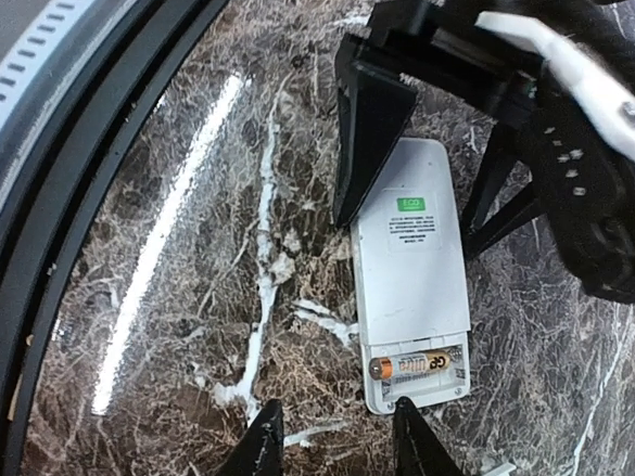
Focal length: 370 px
Euclidean distance to the battery at [423, 362] from fingertips: 80 millimetres
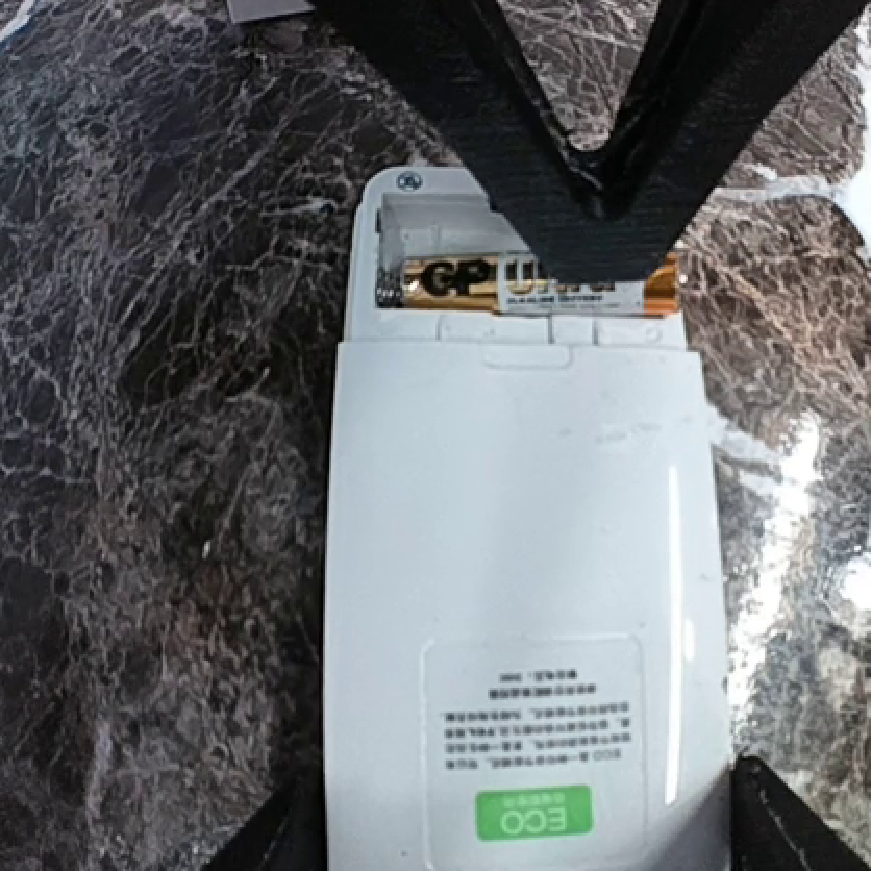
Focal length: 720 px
Euclidean distance to the gold-tipped battery from fingertips: 76 millimetres
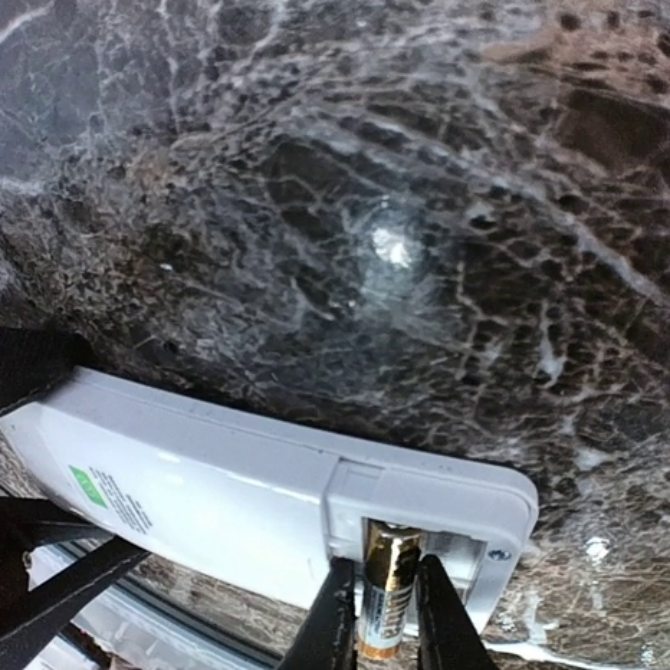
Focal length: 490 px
Euclidean distance to the battery from fingertips: 18 millimetres
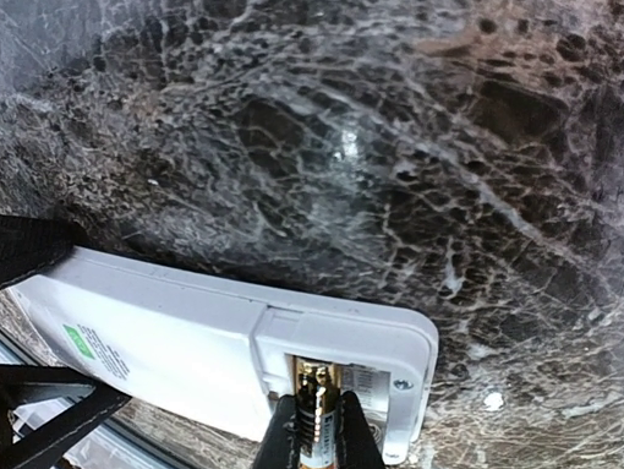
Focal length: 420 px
Euclidean distance to the label at [83, 336] from fingertips: 70 millimetres
